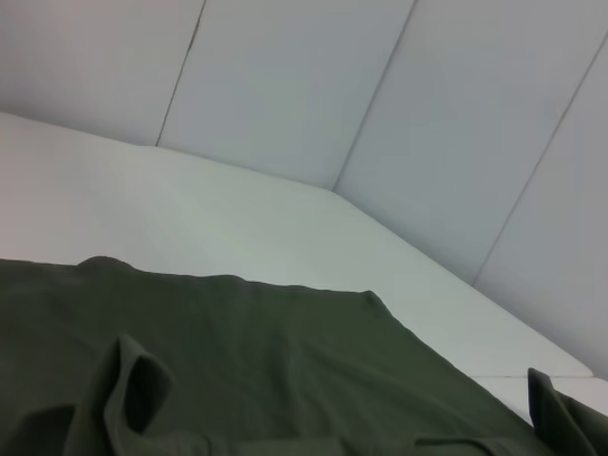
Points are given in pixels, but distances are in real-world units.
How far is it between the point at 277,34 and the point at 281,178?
25.0 centimetres

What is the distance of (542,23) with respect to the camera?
1078mm

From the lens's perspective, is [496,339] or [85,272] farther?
[496,339]

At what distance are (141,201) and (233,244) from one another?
0.387 ft

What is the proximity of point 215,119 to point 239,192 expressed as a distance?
0.161 m

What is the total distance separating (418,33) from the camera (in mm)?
1229

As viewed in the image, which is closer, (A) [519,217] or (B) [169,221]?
(B) [169,221]

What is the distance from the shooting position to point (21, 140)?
0.812 m

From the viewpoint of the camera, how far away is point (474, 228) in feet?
3.667

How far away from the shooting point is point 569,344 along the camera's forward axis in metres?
0.984

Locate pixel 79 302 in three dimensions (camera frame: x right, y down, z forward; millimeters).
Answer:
(-165, 55, 499)

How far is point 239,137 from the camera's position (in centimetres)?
114.5

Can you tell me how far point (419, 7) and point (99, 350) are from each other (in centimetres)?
97.4

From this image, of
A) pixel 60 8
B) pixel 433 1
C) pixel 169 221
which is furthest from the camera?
pixel 433 1

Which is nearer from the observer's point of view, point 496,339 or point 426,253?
point 496,339

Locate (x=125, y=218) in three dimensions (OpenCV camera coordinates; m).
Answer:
(-0.188, -0.010, 0.716)

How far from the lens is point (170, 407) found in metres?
0.425

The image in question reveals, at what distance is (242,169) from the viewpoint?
1158 millimetres

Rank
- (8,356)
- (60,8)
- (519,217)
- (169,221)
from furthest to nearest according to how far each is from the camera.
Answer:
(519,217), (60,8), (169,221), (8,356)

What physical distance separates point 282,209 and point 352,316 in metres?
0.350

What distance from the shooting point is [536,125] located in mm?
1068

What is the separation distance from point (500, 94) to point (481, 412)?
658 mm

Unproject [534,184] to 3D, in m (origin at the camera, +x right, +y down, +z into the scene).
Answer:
(0.347, -0.065, 1.058)
